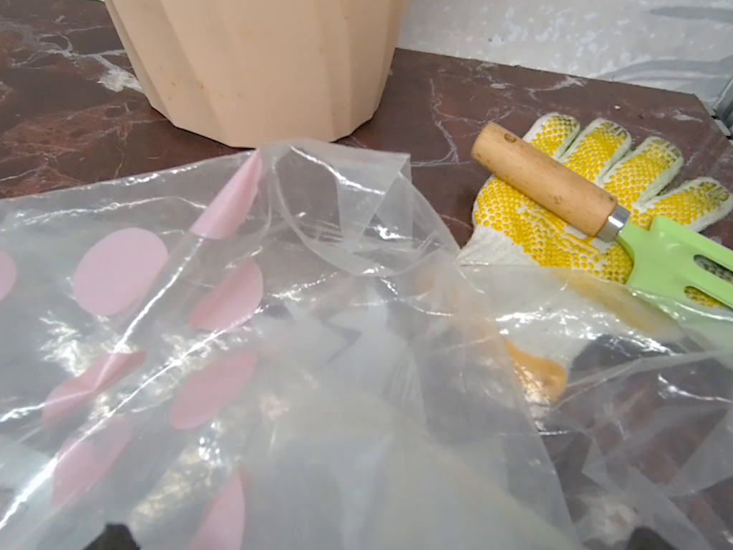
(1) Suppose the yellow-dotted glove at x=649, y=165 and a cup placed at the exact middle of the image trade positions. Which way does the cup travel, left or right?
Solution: Right
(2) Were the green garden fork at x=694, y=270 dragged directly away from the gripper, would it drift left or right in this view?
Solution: Right
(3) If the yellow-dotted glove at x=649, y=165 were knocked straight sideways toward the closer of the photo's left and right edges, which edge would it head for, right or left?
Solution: Right
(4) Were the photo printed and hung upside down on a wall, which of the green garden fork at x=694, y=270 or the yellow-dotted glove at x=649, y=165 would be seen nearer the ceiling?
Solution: The green garden fork
